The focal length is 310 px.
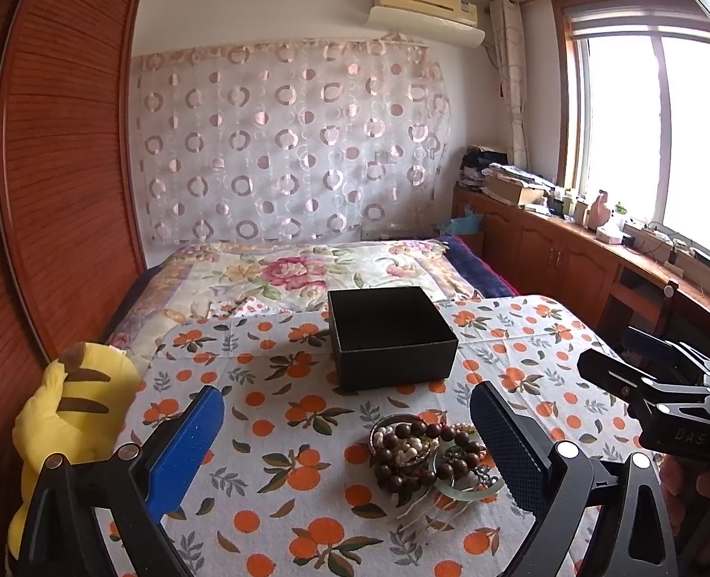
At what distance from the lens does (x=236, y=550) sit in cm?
15.2

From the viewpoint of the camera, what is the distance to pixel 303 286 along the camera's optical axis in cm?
112.6

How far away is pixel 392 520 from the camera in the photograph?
186 millimetres

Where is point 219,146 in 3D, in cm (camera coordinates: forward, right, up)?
(178.2, -91.1, 97.4)

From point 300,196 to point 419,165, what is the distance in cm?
90.3

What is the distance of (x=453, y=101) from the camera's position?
6.468 feet

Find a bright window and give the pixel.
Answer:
(656,125)

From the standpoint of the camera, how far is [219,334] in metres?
0.399

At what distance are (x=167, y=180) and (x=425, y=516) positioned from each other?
2.300 meters

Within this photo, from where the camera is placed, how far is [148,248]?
1.920 m

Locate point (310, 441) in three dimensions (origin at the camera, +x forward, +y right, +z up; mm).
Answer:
(255, -41, -141)

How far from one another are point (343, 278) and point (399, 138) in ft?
4.531

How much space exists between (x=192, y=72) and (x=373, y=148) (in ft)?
4.685

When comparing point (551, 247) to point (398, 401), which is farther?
point (551, 247)

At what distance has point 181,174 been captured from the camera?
1.787m

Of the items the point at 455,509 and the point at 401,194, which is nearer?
the point at 455,509

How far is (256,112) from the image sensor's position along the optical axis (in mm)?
1742
